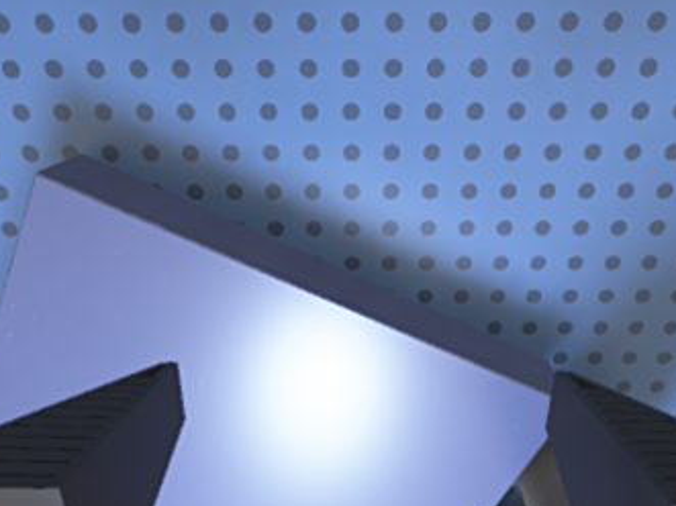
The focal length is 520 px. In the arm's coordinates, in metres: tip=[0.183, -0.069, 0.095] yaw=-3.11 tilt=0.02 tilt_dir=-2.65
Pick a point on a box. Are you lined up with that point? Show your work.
Box: pixel (270, 378)
Going straight down, the gripper lands at: (362, 246)
Gap right in the image ≈ -0.037 m
Gap up in the image ≈ -0.045 m
Image right, in the arm's axes = (cos(yaw), sin(yaw)) = (cos(-3.11), sin(-3.11)) = (-1.000, -0.032)
Image up, in the arm's axes = (-sin(yaw), cos(yaw)) = (0.032, -1.000)
Move = gap right * image right + gap up * image up = -0.037 * (-1.000, -0.032) + (-0.045) * (0.032, -1.000) = (0.036, 0.046) m
New position = tip + move = (0.183, -0.069) + (0.036, 0.046) = (0.219, -0.023) m
Distance to move = sqrt(0.036^2 + 0.046^2) = 0.058 m
Lined up (within 0.02 m)? 0.058 >= 0.02, so no
